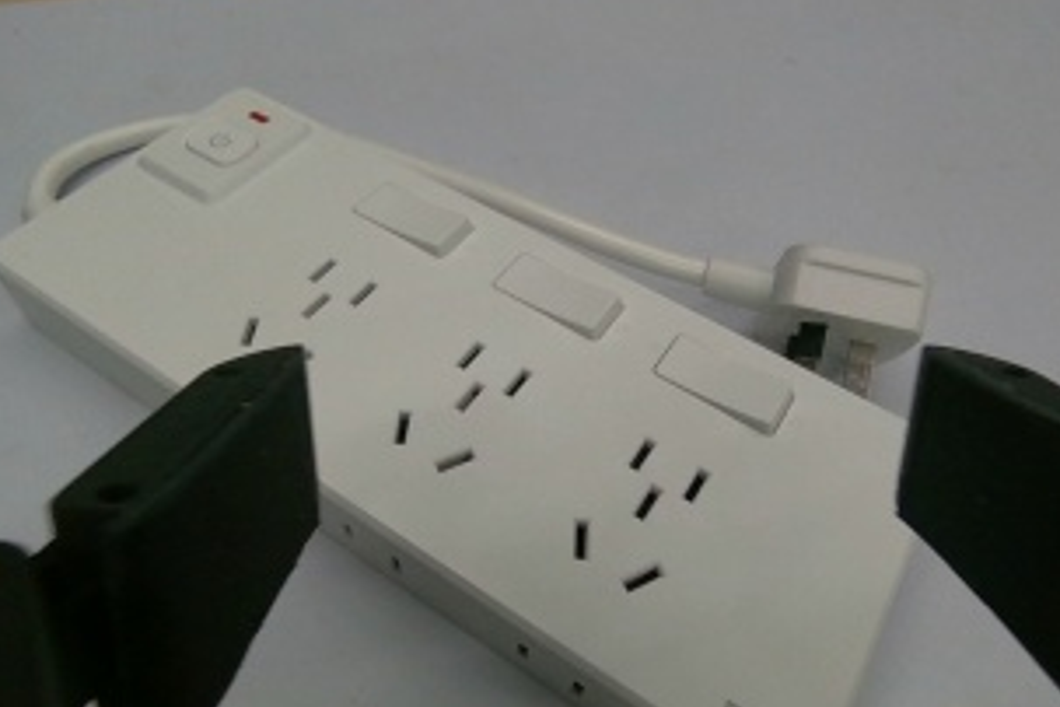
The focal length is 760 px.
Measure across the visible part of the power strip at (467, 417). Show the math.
Physical span ≈ 8.8 cm
Edges: (374, 562), (574, 254)
Apparent span = sqrt((574 - 374)^2 + (562 - 254)^2) = 367 px
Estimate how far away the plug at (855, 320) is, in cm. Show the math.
Physical span ≈ 3.6 cm
Edges: (771, 296), (918, 339)
Apparent span = sqrt((918 - 771)^2 + (339 - 296)^2) = 153 px
Depth = focal length * physical span / apparent span = 760 * 3.6 / 153 = 17.9 cm
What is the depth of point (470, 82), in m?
0.269
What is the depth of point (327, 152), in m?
0.207
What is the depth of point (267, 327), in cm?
17.2
